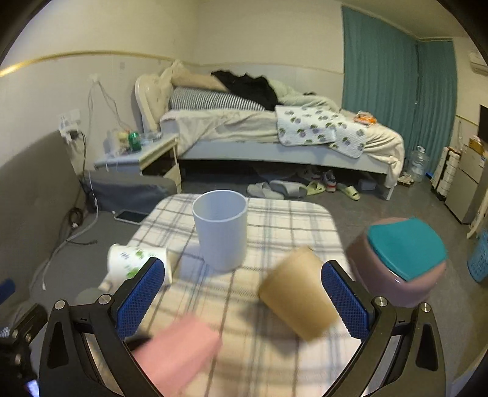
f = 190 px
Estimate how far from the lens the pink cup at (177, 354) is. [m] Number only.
0.12
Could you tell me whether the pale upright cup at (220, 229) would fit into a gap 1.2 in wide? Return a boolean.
false
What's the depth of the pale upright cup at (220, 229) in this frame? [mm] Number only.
214
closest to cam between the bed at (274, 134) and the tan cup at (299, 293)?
tan cup
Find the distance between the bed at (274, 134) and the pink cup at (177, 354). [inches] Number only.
51
